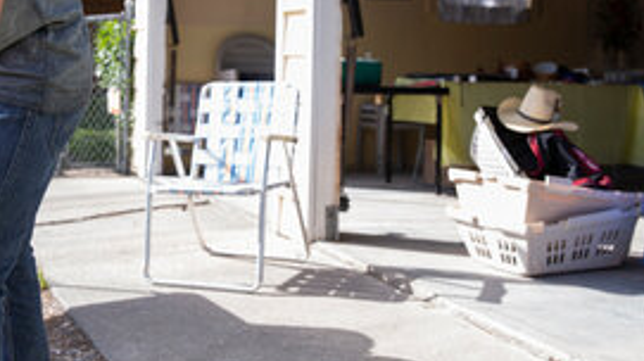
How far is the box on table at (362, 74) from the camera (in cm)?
878.1
